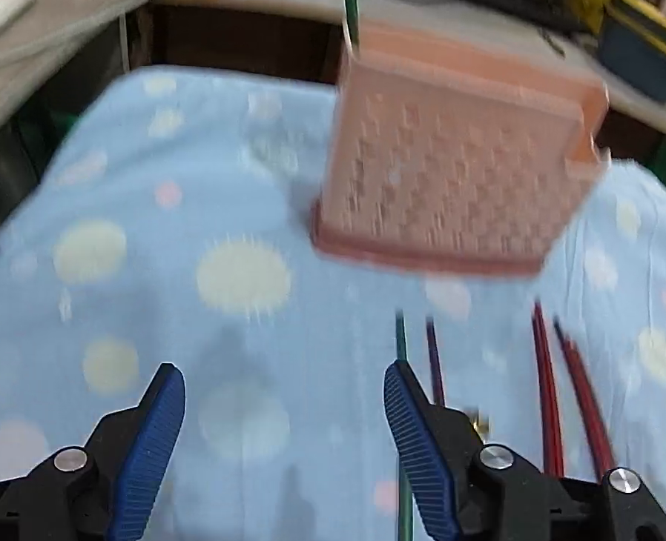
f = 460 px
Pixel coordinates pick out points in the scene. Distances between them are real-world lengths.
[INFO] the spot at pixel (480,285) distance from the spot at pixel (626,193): 23.9 centimeters
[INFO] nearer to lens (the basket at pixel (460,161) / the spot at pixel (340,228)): The basket at pixel (460,161)
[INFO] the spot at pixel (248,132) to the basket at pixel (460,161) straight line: 19.5 centimeters
